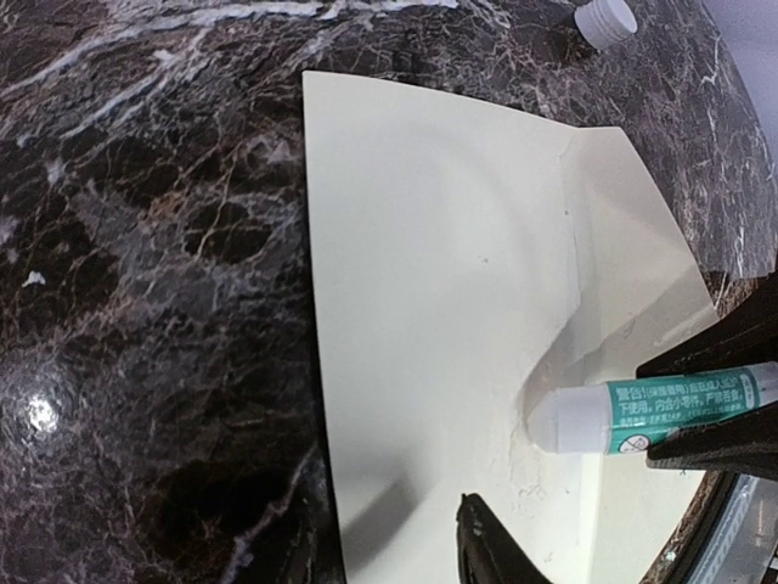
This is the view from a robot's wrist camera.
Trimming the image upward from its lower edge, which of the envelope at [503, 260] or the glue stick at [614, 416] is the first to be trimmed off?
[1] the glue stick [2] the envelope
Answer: 1
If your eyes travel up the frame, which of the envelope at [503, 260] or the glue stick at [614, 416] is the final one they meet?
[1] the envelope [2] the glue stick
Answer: 1
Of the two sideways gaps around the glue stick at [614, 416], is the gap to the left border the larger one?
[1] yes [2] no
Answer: 1
